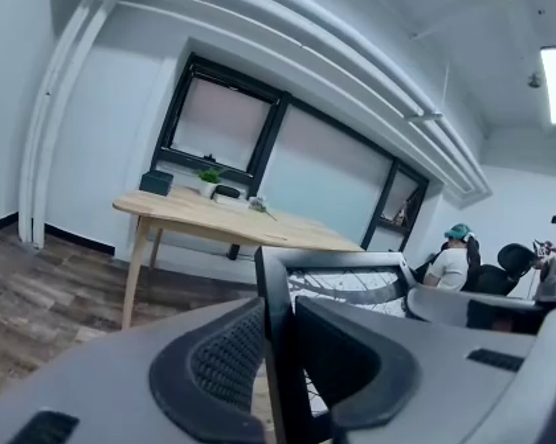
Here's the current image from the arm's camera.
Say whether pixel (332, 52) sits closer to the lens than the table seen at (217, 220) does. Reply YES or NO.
NO
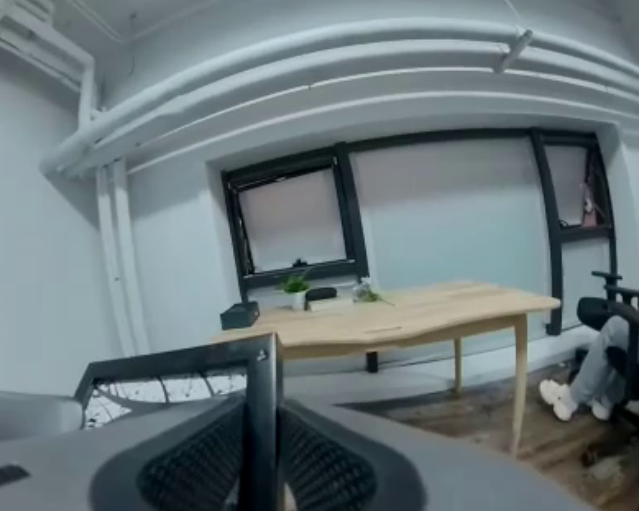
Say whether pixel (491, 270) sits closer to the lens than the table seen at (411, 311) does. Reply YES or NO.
NO
